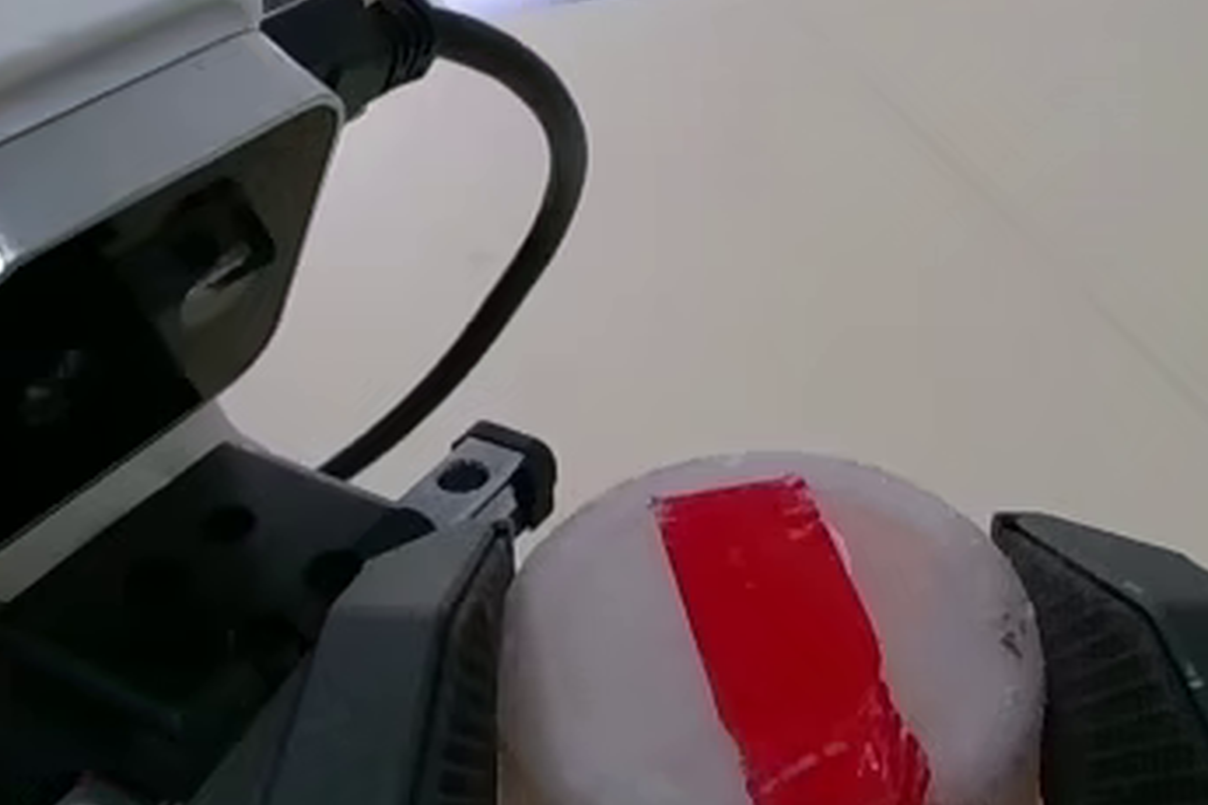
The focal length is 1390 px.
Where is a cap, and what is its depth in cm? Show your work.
Pixel: (761, 785)
Opposite edges: (505, 750), (1034, 750)
Size in pixels = 1034 − 505 = 529 px
Real size ≈ 3.3 cm
Distance = focal length × real size / size in pixels = 1390 × 3.3 / 529 = 8.7 cm
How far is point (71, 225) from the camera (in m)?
0.102
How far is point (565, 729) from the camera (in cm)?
8.7
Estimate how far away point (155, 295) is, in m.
0.120
